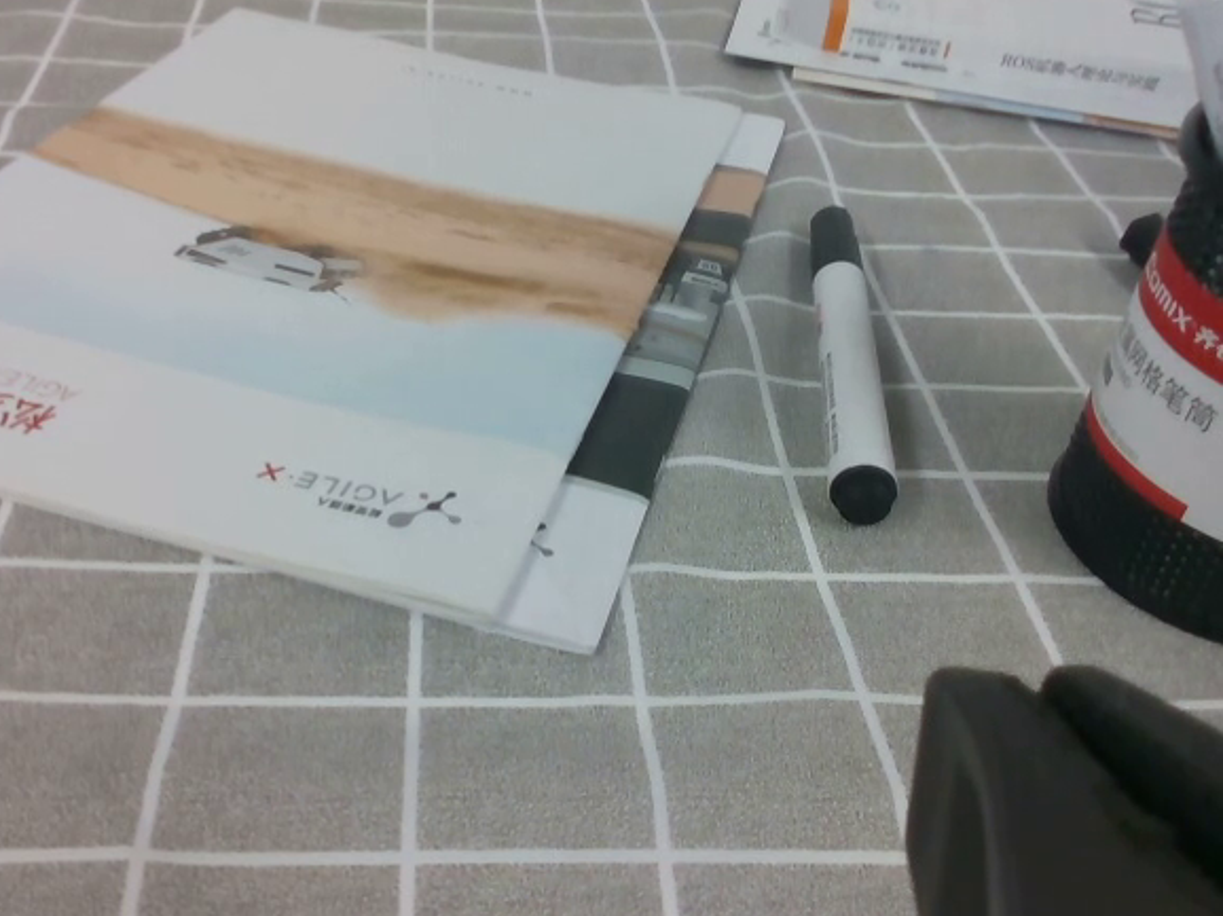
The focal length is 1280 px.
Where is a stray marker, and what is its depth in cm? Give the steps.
Location: (847, 373)
Endpoints: (822, 368), (877, 363)
Apparent span = √((877 − 822)² + (368 − 363)²) = 55 px
Physical span ≈ 1.4 cm
Depth = focal length × physical span ÷ apparent span = 1280 × 1.4 ÷ 55 = 32.6 cm
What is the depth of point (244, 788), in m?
0.250
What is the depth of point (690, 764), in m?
0.252
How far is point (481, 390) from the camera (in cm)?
34.0
